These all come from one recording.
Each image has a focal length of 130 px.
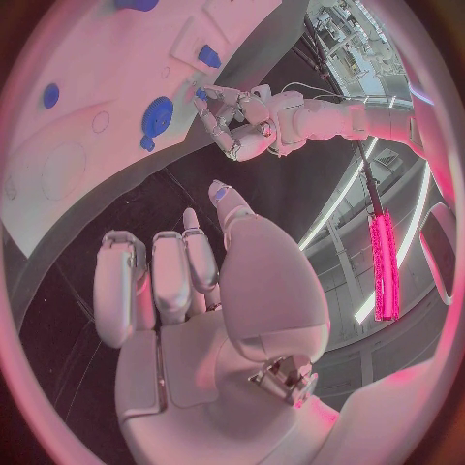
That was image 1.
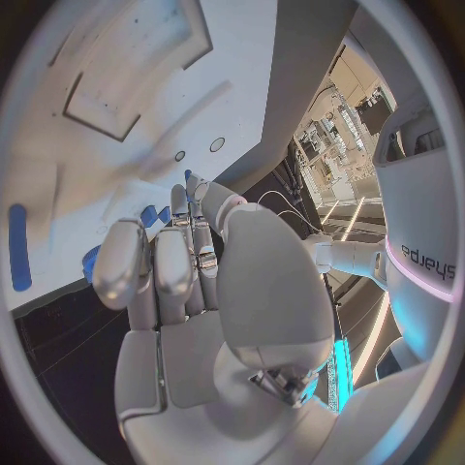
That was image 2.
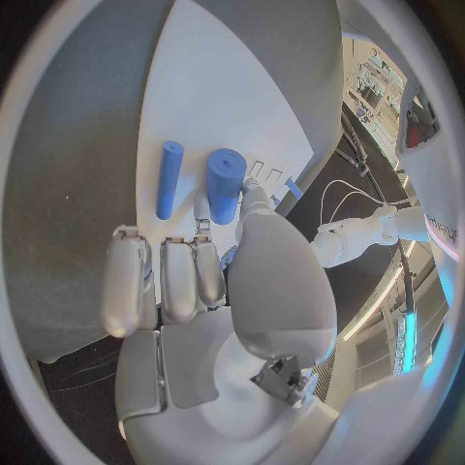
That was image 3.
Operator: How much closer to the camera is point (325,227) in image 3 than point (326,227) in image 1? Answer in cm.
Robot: 205.5 centimeters.
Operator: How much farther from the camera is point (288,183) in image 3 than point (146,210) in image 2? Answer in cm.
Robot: 9.7 centimeters.
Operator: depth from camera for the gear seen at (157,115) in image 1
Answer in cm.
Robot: 15.8 centimeters.
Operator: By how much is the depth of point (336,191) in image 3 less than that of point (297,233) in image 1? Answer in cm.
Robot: 59.3 centimeters.
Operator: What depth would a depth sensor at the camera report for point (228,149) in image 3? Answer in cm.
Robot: 10.5 centimeters.
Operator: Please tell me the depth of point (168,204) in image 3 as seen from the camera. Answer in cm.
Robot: 9.2 centimeters.
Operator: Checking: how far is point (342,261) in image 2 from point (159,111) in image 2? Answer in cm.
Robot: 55.4 centimeters.
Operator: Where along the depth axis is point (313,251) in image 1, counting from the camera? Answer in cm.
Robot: 273.5 centimeters.
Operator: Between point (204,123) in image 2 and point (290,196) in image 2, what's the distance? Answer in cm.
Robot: 65.8 centimeters.
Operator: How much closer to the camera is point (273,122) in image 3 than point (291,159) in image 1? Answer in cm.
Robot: 71.0 centimeters.
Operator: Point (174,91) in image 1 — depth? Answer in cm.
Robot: 16.6 centimeters.
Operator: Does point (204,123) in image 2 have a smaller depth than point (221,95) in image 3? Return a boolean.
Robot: False
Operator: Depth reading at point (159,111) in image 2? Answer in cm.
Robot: 7.1 centimeters.
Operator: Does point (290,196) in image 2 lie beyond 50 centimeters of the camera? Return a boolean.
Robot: True
